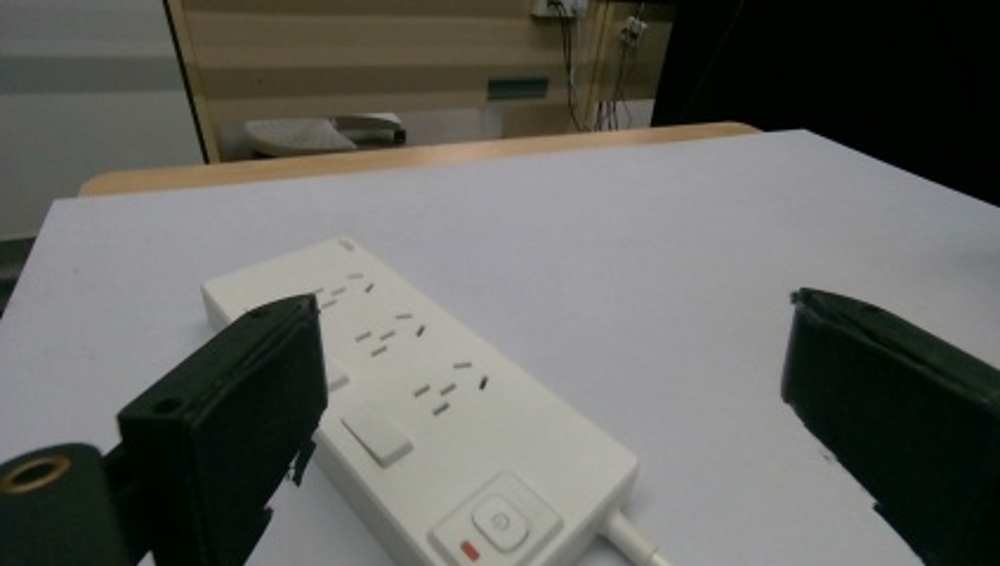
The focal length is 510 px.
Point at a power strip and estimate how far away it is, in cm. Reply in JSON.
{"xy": [425, 413], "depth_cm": 20.7}
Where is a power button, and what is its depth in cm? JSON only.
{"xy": [496, 527], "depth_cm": 17.0}
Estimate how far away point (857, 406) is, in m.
0.076
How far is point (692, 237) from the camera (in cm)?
40.1
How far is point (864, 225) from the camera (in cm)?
45.0
